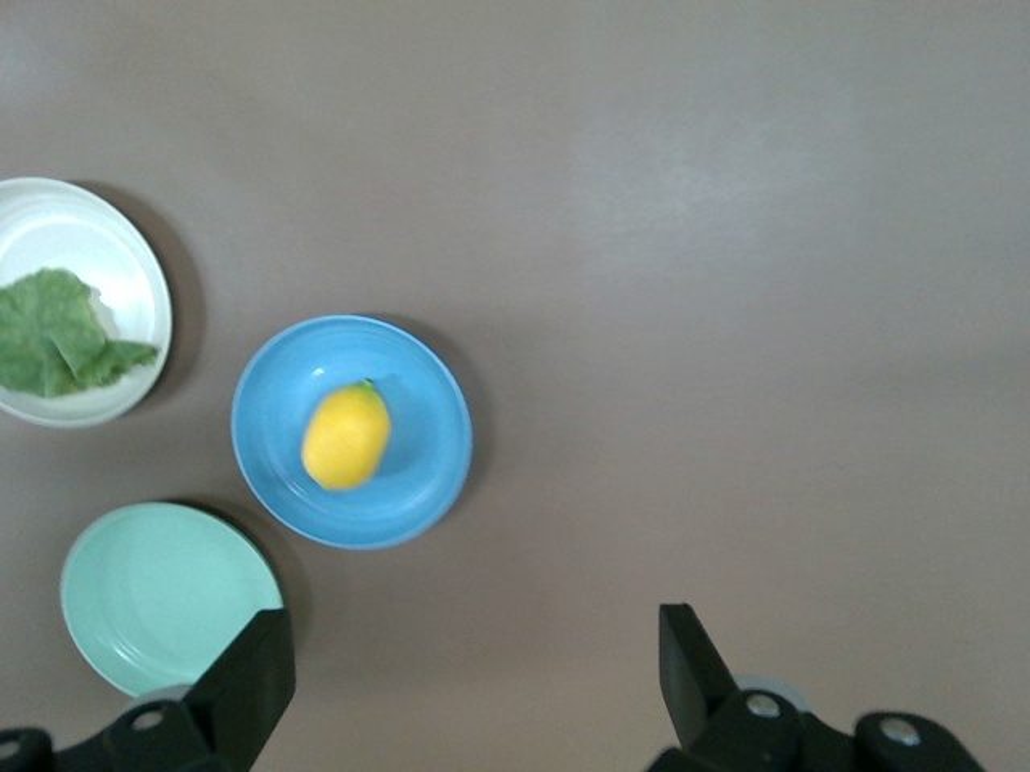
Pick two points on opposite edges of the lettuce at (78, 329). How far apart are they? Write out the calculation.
True size ~ 9.6 cm
Edges: (78, 279), (78, 391)
Apparent size = 391 - 279 = 112 px
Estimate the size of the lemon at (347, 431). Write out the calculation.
True size ~ 9.0 cm
Edges: (327, 487), (367, 380)
Apparent size = sqrt((367 - 327)**2 + (487 - 380)**2) = 114 px
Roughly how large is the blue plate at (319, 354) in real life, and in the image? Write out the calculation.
True size ~ 20.1 cm
Edges: (232, 431), (470, 431)
Apparent size = 470 - 232 = 238 px
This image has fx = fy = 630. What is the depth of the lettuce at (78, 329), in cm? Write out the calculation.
Depth = focal length * true size / apparent size = 630 * 9.6 / 112 = 54.0 cm
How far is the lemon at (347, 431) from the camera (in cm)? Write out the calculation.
Depth = focal length * true size / apparent size = 630 * 9.0 / 114 = 49.7 cm
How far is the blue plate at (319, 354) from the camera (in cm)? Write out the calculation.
Depth = focal length * true size / apparent size = 630 * 20.1 / 238 = 53.2 cm
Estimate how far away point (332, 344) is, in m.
0.522
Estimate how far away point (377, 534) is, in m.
0.539
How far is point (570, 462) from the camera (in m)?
0.538
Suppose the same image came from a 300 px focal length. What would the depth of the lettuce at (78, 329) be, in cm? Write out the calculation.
Depth = focal length * true size / apparent size = 300 * 9.6 / 112 = 25.7 cm
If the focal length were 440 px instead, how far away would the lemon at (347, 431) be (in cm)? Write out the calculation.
Depth = focal length * true size / apparent size = 440 * 9.0 / 114 = 34.7 cm
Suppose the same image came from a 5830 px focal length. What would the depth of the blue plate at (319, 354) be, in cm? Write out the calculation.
Depth = focal length * true size / apparent size = 5830 * 20.1 / 238 = 492.4 cm
